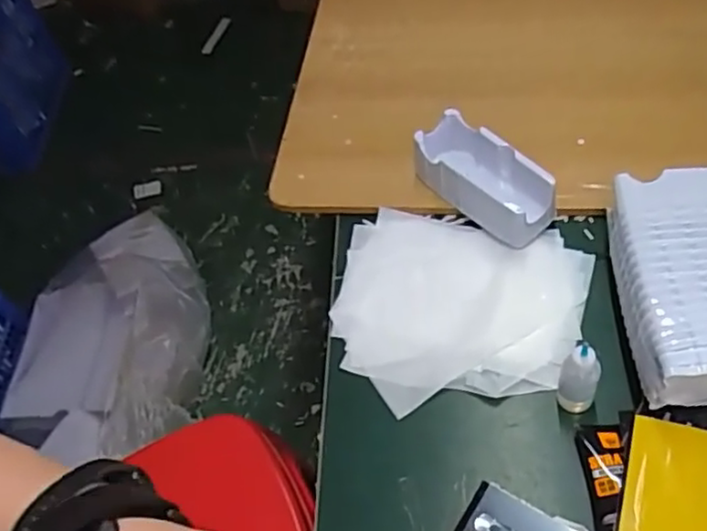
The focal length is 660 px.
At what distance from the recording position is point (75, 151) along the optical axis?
2016 mm

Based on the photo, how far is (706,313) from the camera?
19.81 inches

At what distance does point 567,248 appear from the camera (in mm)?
688

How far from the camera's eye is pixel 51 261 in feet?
5.775

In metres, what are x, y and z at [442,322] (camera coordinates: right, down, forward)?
(0.095, 0.059, 0.668)

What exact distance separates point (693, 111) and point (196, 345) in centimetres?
98.9

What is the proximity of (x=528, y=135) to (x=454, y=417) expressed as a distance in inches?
14.37

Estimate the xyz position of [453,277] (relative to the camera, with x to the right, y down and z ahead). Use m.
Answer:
(0.111, 0.014, 0.698)

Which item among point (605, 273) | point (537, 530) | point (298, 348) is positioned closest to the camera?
point (537, 530)

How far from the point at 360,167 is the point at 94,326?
969 mm

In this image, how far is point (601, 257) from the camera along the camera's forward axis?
66.9cm

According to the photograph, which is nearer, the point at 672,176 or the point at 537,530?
the point at 537,530

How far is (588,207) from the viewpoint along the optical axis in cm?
70.2

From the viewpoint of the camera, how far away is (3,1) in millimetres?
1931

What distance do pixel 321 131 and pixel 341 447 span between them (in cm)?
40.6

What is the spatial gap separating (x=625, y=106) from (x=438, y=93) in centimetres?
23.8

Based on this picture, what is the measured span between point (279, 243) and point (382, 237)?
3.131 ft

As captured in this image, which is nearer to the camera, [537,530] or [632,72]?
[537,530]

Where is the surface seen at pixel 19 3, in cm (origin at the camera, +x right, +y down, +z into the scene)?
(-85.2, -68.2, 200.3)

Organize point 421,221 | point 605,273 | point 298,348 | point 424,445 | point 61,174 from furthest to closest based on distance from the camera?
point 61,174, point 298,348, point 421,221, point 605,273, point 424,445

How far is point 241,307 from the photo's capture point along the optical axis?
1.584 metres

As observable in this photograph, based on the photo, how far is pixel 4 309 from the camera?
161.0 centimetres

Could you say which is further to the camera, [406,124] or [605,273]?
[406,124]
